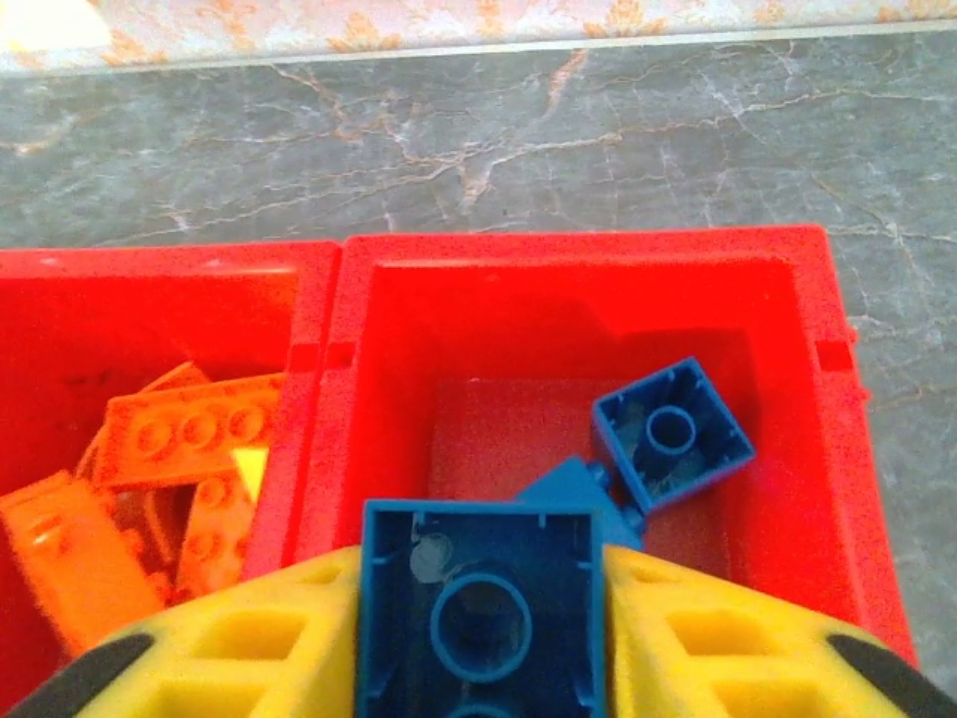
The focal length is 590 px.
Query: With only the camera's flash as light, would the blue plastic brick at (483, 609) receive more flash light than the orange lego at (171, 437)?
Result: yes
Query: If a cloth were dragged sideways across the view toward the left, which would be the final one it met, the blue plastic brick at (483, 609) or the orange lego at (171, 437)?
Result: the orange lego
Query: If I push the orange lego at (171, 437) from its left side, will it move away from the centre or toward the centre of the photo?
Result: toward the centre
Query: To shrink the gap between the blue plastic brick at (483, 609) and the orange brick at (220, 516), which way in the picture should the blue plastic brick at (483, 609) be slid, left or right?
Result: left
